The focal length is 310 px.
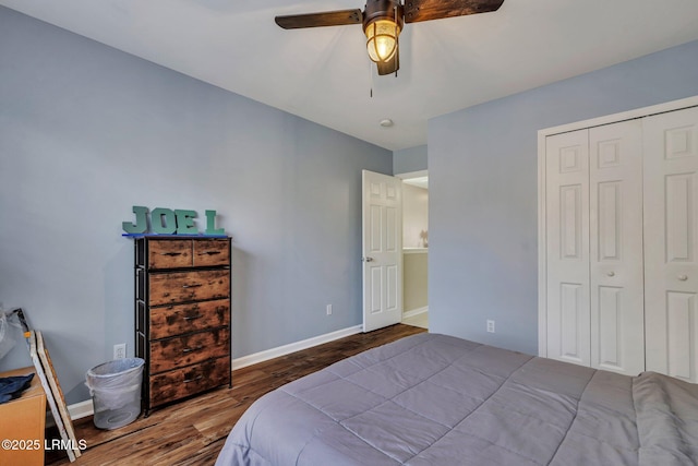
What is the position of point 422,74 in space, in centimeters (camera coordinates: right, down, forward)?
(60, -129, 253)

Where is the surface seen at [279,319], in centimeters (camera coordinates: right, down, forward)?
(-72, 89, 323)

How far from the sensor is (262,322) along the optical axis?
3.08 m

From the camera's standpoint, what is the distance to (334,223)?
381 centimetres

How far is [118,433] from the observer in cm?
189

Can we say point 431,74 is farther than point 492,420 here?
Yes

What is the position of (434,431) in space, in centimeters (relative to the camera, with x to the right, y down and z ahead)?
(27, 62, 97)

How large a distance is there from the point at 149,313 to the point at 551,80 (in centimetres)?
359

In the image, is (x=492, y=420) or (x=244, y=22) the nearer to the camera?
(x=492, y=420)

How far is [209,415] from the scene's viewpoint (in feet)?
6.89

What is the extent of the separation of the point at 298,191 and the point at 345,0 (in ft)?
6.32

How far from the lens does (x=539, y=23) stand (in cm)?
195

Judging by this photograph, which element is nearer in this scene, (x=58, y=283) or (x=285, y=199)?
(x=58, y=283)

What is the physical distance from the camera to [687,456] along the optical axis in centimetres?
78

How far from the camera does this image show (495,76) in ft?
8.45

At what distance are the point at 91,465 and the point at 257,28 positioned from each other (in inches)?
105

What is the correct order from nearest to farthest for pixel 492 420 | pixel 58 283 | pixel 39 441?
pixel 492 420 → pixel 39 441 → pixel 58 283

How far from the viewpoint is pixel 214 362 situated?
2402 mm

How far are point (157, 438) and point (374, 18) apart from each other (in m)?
2.55

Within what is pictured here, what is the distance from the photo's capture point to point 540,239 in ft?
8.90

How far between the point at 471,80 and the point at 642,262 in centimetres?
191

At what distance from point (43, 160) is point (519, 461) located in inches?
113

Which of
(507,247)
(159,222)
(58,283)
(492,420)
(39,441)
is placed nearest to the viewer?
(492,420)
